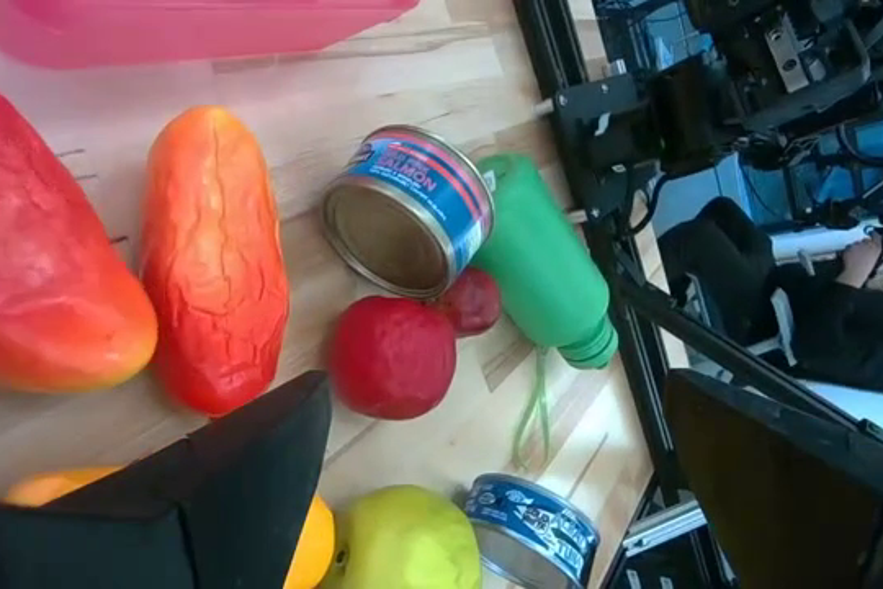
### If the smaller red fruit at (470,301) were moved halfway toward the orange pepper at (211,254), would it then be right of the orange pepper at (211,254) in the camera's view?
Yes.

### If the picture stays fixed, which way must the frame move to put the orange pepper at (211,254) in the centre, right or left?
Left.

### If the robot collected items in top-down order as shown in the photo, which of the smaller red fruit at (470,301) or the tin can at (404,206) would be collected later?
The smaller red fruit.

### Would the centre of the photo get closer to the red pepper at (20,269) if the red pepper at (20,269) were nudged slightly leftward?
No.

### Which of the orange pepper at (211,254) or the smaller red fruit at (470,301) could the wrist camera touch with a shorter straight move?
The orange pepper.

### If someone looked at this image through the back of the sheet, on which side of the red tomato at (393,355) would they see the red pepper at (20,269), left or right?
Right.

